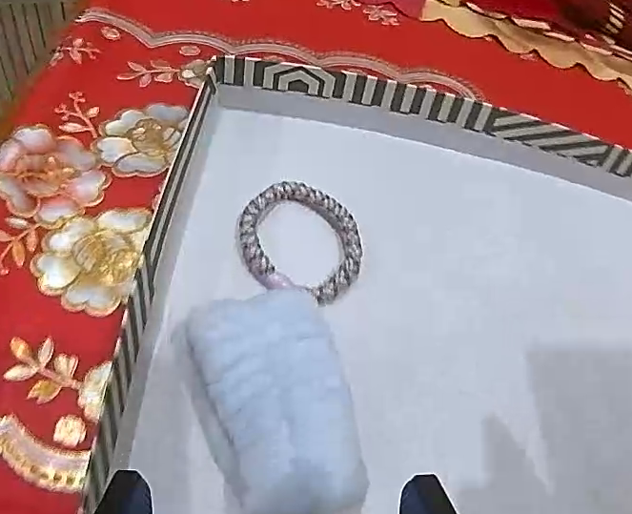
Query: Judging from the image, how far is the tray at pixel (471,121) from the red counter at pixel (14,318)? [centimeters]
Result: 24.1
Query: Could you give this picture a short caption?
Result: Hair tie and fluffy bundle in a box
Query: Is the tray at pixel (471,121) nearer than 13 cm to the camera or not? (Y/N)
Result: N
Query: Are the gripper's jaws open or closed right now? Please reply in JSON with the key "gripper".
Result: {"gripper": "open"}
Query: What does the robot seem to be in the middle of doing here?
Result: It seems to be reaching to pick up a soft, fluffy item from a shallow box.
Query: Camera-to-red counter at pixel (14,318) range? [centimeters]
Result: 22.4
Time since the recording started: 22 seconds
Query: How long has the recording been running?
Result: 22 seconds
